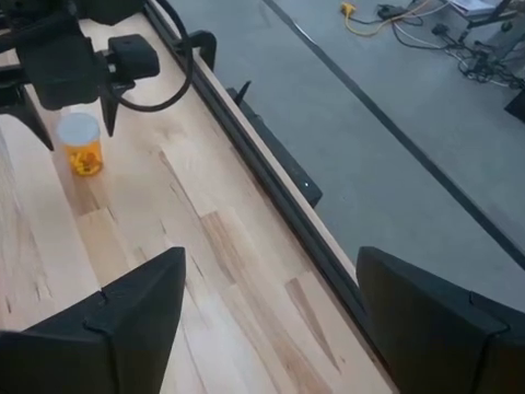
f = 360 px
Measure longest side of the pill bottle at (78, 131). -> 73 mm
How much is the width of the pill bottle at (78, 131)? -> 37 mm
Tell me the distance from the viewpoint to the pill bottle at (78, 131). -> 386 mm
